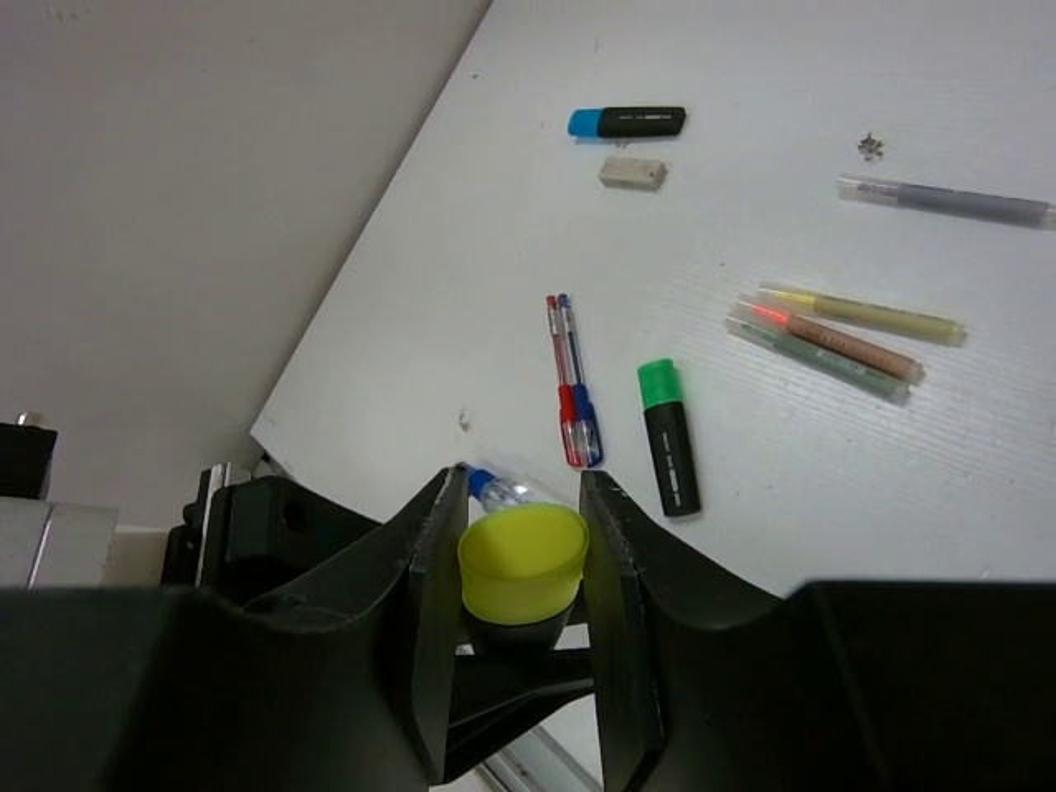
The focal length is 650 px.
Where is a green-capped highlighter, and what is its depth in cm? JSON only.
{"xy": [669, 436], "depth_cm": 42.2}
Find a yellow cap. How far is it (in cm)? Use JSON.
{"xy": [523, 563], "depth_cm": 11.1}
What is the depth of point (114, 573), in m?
0.145
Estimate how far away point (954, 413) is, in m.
0.347
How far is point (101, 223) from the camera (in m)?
0.565
